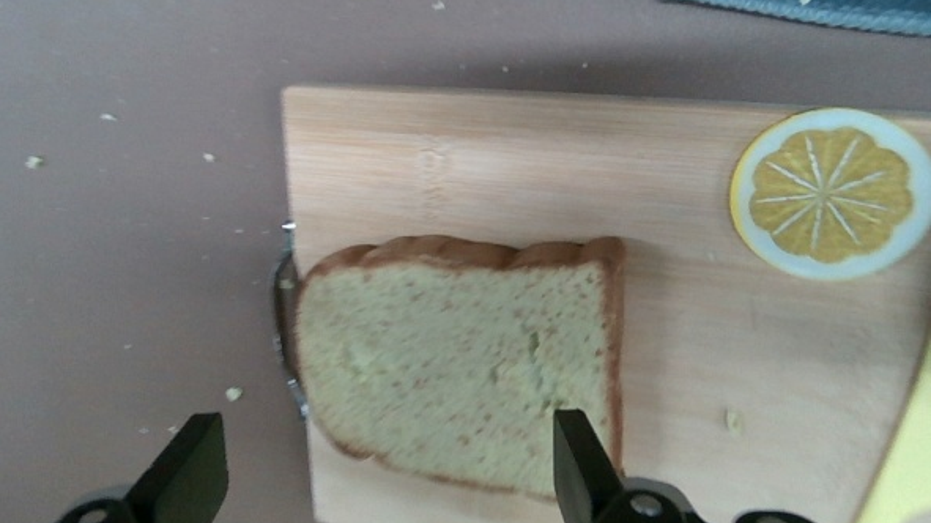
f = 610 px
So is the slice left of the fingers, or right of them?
right
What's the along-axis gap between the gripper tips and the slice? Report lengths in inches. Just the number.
3.4
